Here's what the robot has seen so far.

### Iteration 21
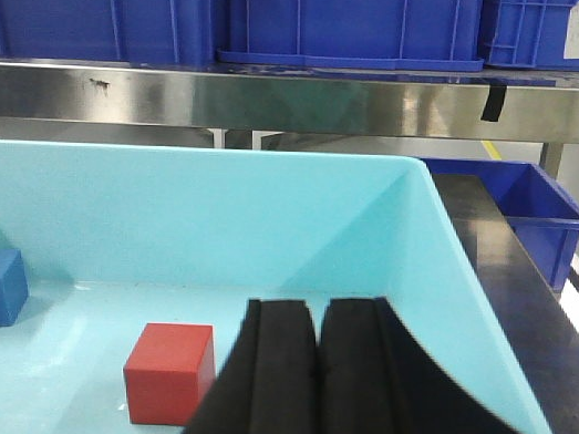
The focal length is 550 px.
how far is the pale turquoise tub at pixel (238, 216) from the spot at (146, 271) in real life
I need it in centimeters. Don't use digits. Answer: eight centimetres
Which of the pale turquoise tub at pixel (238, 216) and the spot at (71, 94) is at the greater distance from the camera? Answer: the spot at (71, 94)
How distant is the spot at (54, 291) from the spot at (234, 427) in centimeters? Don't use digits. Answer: thirty-four centimetres
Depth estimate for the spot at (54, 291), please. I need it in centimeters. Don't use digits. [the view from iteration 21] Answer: thirty-eight centimetres
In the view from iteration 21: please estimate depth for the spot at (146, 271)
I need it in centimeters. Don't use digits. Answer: thirty-eight centimetres

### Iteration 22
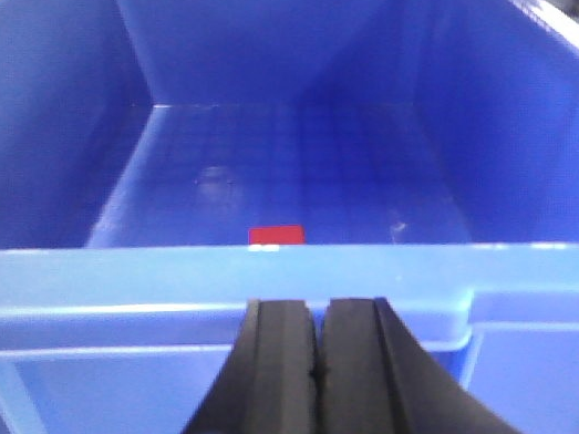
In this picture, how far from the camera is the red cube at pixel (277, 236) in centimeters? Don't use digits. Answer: thirty-six centimetres
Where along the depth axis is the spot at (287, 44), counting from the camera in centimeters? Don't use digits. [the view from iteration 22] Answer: fifty-six centimetres
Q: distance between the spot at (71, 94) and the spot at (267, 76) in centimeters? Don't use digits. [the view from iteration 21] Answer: twenty-one centimetres
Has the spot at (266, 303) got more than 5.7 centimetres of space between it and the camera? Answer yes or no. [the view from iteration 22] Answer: yes
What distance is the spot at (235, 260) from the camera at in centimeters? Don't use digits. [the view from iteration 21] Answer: thirty-eight centimetres
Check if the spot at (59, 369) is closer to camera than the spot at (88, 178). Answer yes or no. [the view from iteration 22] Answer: yes
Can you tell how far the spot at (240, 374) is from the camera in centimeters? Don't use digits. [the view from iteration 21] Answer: nine centimetres
